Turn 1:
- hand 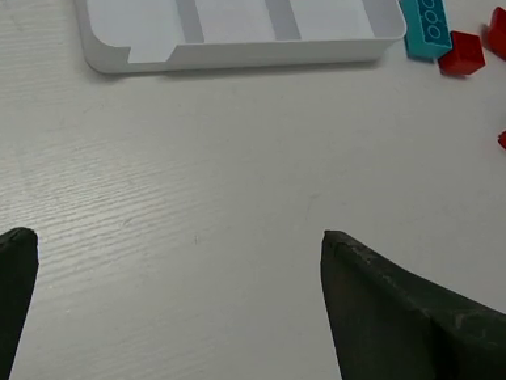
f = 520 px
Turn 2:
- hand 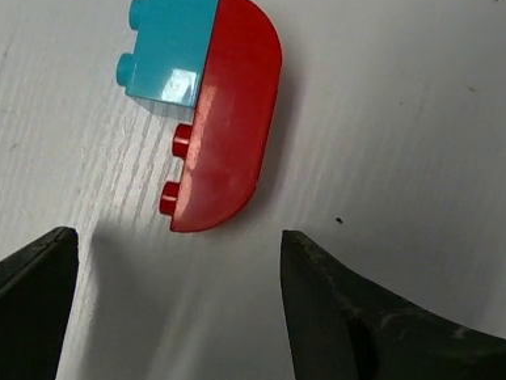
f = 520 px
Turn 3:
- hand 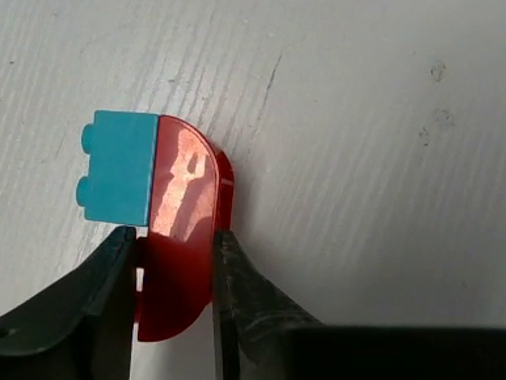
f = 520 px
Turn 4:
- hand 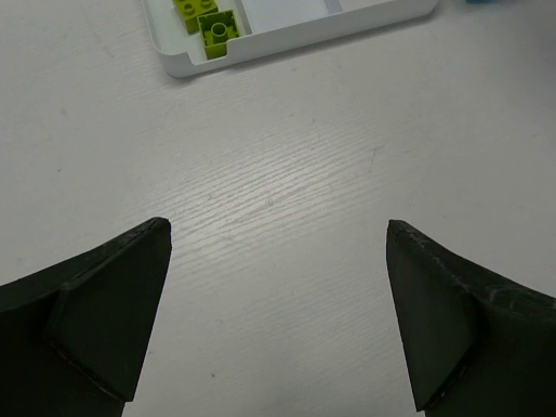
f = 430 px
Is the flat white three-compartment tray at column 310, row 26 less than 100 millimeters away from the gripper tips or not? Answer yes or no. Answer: no
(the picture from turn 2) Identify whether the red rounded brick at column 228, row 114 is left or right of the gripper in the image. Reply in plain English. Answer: Pretty sure it's right.
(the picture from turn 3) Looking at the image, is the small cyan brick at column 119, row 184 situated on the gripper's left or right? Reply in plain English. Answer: That's left.
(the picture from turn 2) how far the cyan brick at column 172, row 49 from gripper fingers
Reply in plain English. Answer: About 54 millimeters.
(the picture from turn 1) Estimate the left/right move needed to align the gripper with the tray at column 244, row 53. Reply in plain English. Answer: Best guess: 41 millimeters to the right.
